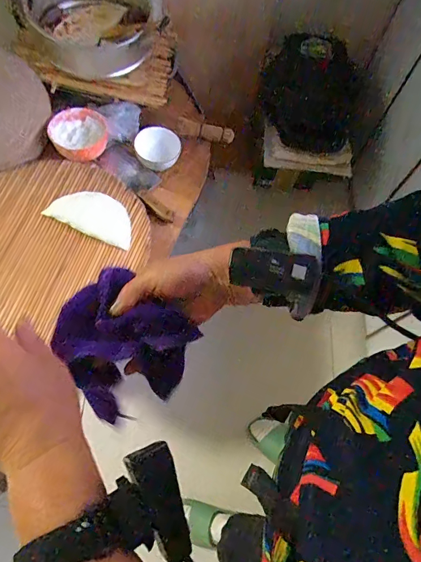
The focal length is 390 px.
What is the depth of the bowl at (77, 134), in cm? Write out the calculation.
Edges: (47, 134), (108, 134)
Real size ≈ 16.4 cm
Apparent size = 108 - 47 = 61 px
Distance from the camera = focal length · real size / apparent size = 390 · 16.4 / 61 = 104.9 cm
